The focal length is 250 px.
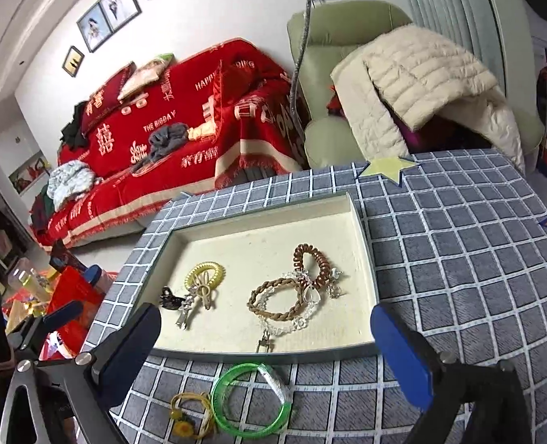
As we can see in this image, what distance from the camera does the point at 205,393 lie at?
0.199m

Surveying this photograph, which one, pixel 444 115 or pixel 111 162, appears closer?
pixel 444 115

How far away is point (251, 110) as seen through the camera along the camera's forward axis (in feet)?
2.848

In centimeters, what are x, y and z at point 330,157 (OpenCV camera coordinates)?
(15.3, -17.3, 63.7)

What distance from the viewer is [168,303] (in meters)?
0.294

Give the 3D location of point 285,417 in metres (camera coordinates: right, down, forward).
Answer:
(0.012, 0.160, 0.158)

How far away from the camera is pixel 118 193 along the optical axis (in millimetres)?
1295

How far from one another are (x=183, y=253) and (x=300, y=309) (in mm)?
231

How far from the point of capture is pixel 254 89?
1.217m

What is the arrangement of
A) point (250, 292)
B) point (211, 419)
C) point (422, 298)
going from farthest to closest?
1. point (250, 292)
2. point (422, 298)
3. point (211, 419)

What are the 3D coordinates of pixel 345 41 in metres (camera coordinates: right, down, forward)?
(0.361, -0.899, 0.955)

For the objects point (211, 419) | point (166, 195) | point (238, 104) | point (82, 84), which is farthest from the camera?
point (82, 84)

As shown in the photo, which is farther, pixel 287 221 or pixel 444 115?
pixel 444 115

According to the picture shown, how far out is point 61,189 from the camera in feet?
5.509

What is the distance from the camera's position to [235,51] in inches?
50.41

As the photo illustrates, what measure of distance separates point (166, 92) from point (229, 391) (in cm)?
179.5

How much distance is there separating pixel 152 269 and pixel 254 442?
0.275 meters

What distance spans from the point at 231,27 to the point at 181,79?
0.520 metres

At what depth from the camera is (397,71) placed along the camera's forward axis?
19.54 inches

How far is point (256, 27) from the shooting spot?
1.311 m

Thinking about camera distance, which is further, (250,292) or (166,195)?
(166,195)

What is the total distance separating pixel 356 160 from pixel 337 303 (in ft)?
1.513

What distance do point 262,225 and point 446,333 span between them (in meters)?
0.283
